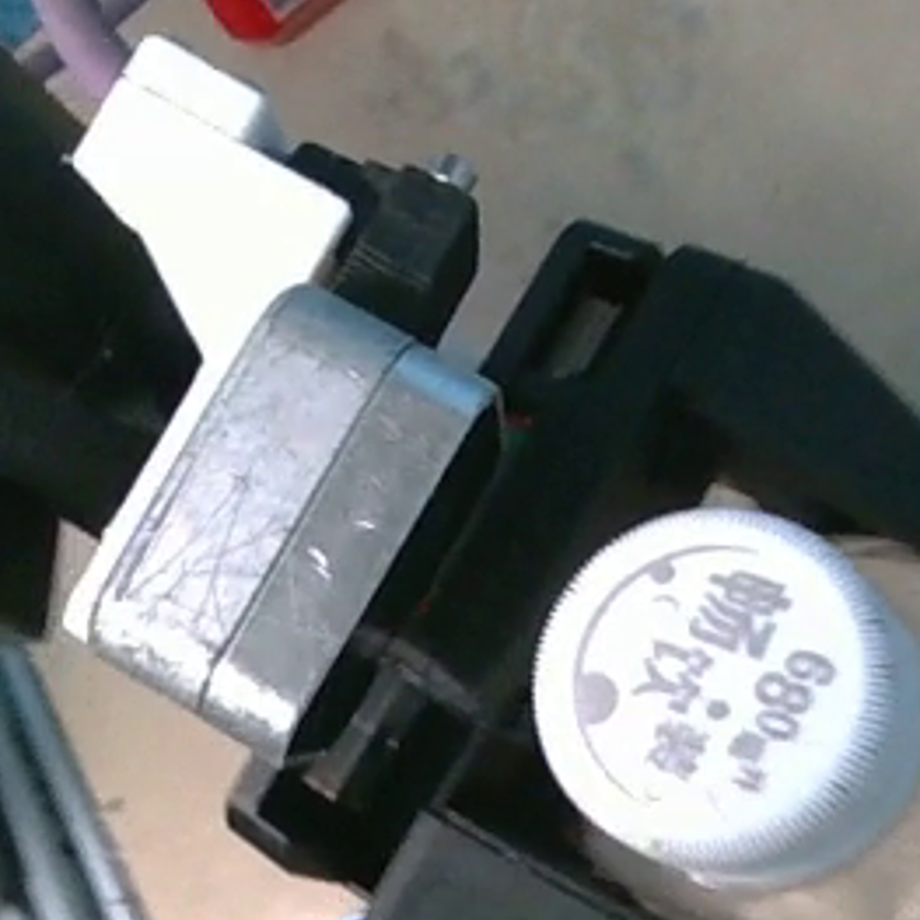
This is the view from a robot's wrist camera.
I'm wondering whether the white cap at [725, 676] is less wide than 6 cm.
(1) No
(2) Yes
2
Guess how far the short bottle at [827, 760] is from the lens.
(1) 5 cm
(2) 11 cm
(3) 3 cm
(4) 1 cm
2
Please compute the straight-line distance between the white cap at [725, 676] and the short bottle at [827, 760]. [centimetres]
1 cm
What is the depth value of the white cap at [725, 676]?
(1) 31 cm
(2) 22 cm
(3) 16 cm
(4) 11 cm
4
